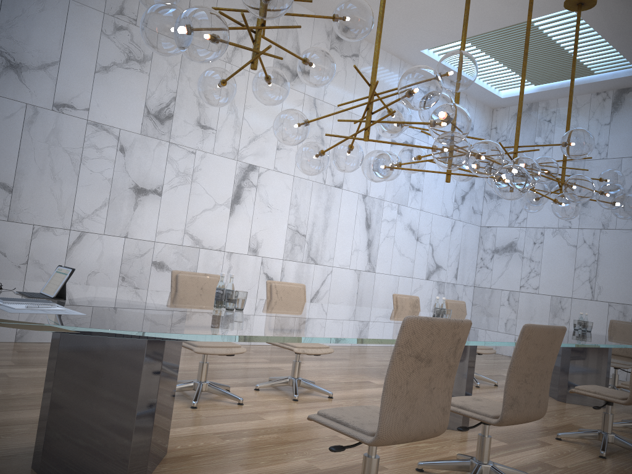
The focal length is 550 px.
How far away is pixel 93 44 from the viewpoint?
20.2ft

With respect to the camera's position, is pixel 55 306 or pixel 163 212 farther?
pixel 163 212

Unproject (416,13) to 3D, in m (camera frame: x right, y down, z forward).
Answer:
(1.44, -3.22, 7.87)

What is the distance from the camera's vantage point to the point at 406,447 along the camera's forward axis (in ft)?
12.5

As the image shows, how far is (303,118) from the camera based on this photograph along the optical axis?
4.15 m

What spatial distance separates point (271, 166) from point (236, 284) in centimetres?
176

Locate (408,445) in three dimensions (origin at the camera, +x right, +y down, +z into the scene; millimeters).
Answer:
(655, 1468, 3858)

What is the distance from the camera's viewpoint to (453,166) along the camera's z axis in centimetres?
404

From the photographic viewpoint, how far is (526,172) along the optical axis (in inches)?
165

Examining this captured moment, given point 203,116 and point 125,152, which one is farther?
point 203,116

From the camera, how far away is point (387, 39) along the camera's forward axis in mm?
8832

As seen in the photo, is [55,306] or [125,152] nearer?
[55,306]

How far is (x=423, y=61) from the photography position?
9522 millimetres

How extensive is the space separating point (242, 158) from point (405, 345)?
5589 mm

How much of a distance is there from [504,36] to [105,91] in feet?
19.4

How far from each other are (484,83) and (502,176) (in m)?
6.90

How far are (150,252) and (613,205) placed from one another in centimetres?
518

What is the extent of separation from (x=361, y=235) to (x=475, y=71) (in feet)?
17.9

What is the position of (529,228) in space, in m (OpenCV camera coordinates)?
(4.12, -0.17, 10.54)

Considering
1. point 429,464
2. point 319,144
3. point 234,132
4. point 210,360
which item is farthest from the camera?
point 234,132

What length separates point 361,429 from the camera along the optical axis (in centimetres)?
245

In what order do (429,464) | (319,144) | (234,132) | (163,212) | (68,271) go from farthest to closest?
(234,132)
(163,212)
(319,144)
(429,464)
(68,271)

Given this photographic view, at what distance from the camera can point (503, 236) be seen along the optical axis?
35.8 ft
